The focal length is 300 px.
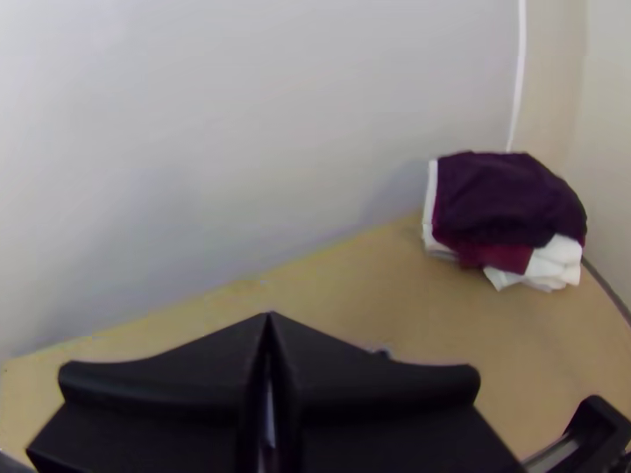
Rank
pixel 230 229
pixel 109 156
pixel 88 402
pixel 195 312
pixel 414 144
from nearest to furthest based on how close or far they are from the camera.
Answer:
pixel 88 402, pixel 109 156, pixel 195 312, pixel 230 229, pixel 414 144

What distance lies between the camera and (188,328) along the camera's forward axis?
1.399 ft

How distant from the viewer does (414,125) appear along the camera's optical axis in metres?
0.590

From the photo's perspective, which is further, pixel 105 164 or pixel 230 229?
pixel 230 229

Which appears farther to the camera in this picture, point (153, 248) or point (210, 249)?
point (210, 249)

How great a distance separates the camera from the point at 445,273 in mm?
474

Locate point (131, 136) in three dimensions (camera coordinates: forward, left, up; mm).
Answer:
(346, 251, 143)

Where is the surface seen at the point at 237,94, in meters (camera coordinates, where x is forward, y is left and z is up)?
(0.389, 0.105, 0.206)

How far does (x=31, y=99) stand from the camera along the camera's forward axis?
0.752ft

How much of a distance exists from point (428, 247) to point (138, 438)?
0.502 meters

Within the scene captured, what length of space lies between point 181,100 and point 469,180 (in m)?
0.430

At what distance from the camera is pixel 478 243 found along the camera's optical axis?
1.317 ft

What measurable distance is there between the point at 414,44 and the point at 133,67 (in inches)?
18.92

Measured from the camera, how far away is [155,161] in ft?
1.274

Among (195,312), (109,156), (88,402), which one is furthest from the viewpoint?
(195,312)

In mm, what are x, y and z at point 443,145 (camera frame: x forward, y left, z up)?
(672, -318, 219)

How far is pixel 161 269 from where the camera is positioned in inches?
19.69

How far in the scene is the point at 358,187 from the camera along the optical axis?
2.010 ft

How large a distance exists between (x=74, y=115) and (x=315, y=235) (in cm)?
49.7

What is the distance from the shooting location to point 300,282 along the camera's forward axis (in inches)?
19.11

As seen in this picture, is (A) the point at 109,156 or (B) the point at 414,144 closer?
(A) the point at 109,156

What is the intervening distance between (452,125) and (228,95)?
0.535m

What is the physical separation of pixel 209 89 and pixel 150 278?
355 mm
